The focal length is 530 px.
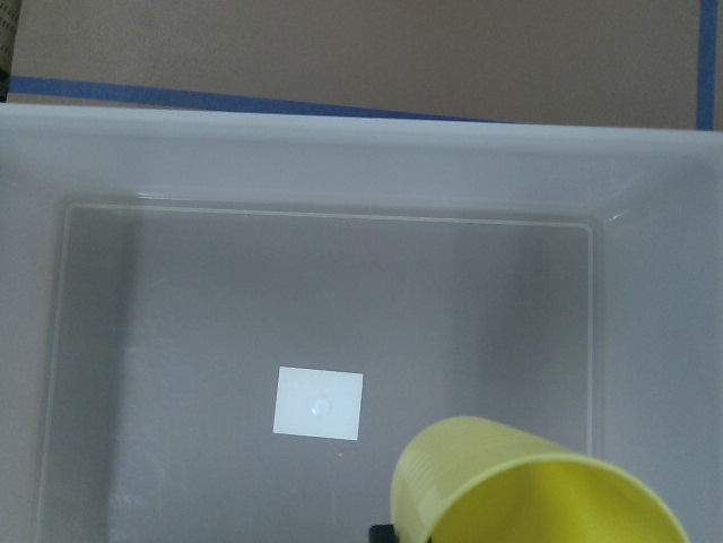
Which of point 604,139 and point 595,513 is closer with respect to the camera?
point 604,139

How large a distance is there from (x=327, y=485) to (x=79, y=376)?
0.472 ft

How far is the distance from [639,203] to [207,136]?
0.652 ft

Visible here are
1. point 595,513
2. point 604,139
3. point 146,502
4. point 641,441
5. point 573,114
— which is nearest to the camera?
point 604,139

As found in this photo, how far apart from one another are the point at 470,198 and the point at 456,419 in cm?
11.6

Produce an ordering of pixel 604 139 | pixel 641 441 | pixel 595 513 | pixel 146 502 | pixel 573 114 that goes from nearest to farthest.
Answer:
pixel 604 139
pixel 595 513
pixel 641 441
pixel 146 502
pixel 573 114

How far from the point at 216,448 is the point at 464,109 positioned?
0.753 ft

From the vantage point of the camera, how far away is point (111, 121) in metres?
0.19

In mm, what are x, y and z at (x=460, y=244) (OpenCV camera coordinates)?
(54, -16, 288)

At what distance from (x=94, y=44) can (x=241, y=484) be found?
10.13 inches

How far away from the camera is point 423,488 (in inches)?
8.05

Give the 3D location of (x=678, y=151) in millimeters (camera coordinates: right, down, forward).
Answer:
(120, -47, 199)

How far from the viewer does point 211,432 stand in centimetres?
27.8

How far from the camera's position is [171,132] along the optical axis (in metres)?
0.20

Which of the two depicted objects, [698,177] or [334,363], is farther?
[334,363]

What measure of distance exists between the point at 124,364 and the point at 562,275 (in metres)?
0.24

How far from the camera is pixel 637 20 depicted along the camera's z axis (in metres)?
0.30

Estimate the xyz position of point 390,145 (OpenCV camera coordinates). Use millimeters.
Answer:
(11, -50, 203)

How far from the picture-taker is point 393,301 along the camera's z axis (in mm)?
285

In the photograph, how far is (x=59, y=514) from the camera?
10.79 inches

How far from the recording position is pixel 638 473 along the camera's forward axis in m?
0.26

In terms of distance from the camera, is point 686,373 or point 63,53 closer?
point 686,373

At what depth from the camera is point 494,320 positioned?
0.28 m
